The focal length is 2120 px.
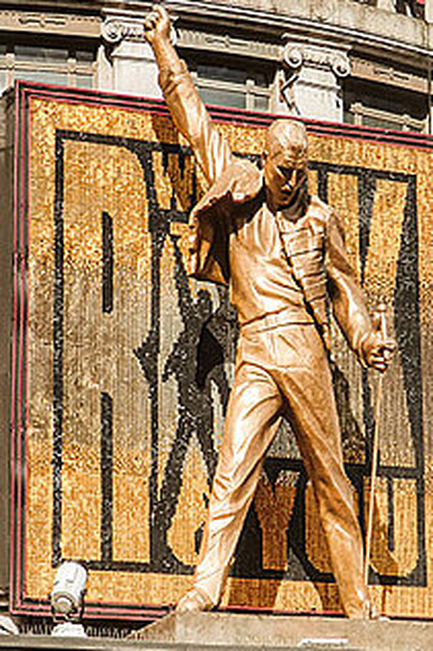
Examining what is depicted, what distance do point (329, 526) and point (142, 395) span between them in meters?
2.68

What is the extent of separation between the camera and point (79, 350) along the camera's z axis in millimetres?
23264

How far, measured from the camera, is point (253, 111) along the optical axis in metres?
25.1

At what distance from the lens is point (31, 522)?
22667mm

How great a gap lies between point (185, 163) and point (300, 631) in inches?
232

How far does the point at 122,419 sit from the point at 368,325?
297cm

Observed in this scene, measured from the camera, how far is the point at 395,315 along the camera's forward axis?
82.9ft

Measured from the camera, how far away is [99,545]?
2306cm

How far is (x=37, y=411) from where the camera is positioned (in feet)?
75.1

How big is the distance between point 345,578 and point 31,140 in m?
5.93

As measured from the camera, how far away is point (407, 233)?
2563 centimetres

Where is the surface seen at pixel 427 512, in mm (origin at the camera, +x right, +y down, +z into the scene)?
(2494, 2203, 24915)

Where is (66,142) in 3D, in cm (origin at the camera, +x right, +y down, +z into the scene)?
(-166, -203, 2376)

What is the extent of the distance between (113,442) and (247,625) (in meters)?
2.99

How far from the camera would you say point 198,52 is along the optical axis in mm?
25524

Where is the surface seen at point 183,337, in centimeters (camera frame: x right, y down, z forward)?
(-37, 14, 2397)

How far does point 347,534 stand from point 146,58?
631cm

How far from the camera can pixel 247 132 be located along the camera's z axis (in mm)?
24838
